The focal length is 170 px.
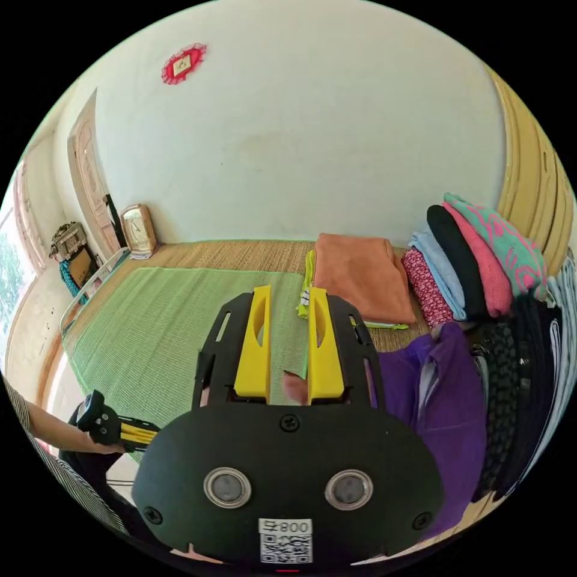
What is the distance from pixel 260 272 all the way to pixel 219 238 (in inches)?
17.81

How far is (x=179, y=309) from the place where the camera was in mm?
622

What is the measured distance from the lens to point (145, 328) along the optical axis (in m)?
0.562

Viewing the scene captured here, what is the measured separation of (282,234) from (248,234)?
203 millimetres

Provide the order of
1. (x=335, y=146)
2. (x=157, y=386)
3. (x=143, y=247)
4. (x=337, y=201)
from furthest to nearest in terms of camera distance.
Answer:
(x=143, y=247), (x=337, y=201), (x=335, y=146), (x=157, y=386)

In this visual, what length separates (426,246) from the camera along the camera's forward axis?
1.757 ft

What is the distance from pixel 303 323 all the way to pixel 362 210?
59.5 centimetres

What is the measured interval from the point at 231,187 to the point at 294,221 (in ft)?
1.221

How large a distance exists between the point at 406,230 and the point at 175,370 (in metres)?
1.164

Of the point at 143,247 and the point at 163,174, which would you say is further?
the point at 143,247

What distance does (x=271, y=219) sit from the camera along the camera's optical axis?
0.836 m

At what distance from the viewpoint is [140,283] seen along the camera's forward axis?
769 mm

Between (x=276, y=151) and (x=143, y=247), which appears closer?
(x=276, y=151)

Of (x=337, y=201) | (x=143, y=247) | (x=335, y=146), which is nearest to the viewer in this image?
(x=335, y=146)

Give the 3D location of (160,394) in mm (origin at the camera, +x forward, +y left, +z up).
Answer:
(383, 421, -323)

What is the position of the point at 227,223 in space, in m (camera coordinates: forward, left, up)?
(0.888, 0.371, 0.402)

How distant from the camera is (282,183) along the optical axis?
691mm

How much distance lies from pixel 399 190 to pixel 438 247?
31.7cm

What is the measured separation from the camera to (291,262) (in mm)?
791

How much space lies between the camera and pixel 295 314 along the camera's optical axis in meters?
0.591

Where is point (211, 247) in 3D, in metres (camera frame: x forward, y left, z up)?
(0.932, 0.486, 0.279)

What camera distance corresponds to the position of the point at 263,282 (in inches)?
27.53

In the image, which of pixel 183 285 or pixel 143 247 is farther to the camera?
pixel 143 247
